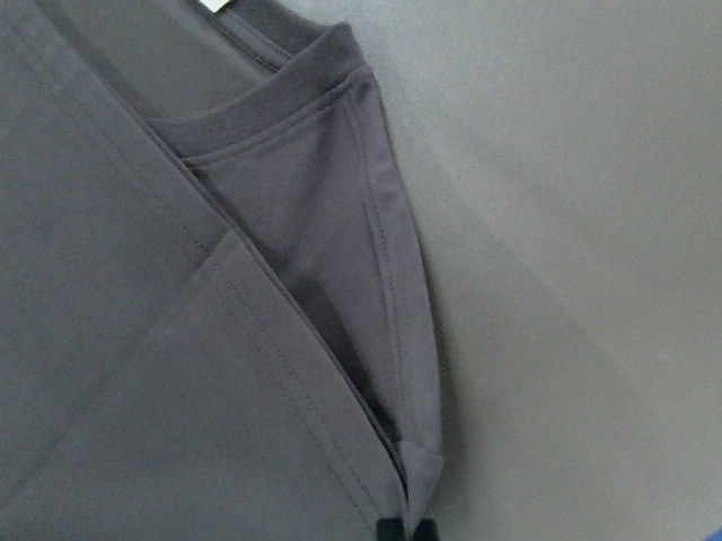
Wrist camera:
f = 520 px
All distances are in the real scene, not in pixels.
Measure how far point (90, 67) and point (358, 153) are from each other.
134 mm
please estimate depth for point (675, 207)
183 mm
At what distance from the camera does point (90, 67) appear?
236 mm
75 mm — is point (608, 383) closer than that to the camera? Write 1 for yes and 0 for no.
0
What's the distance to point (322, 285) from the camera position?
207 mm
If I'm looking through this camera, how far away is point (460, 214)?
197 mm
